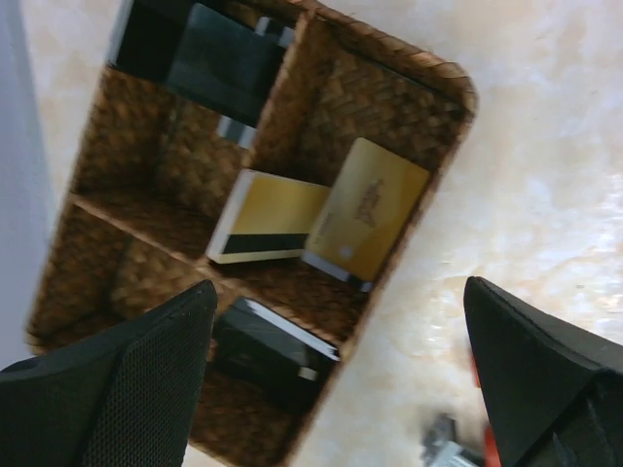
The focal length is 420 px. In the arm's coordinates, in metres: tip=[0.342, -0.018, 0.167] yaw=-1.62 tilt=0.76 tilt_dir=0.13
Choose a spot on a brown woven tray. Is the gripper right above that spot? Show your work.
Brown woven tray: pixel (362, 87)
Spot straight below the gripper: (379, 235)
Error right in the picture ≈ -0.012 m
Error up in the picture ≈ 0.102 m
Picture right, in the arm's axes = (cos(yaw), sin(yaw)) = (cos(-1.62), sin(-1.62)) = (-0.049, -0.999)
Picture up, in the arm's axes = (-sin(yaw), cos(yaw)) = (0.999, -0.049)
Move = error right · picture right + error up · picture up = -0.012 · (-0.049, -0.999) + 0.102 · (0.999, -0.049) = (0.102, 0.007) m
Goal = tip + move = (0.342, -0.018) + (0.102, 0.007) = (0.444, -0.011) m
Length of the move = √(0.102² + 0.007²) = 0.102 m
Lined up (within 0.02 m)? 0.102 ≥ 0.02, so no
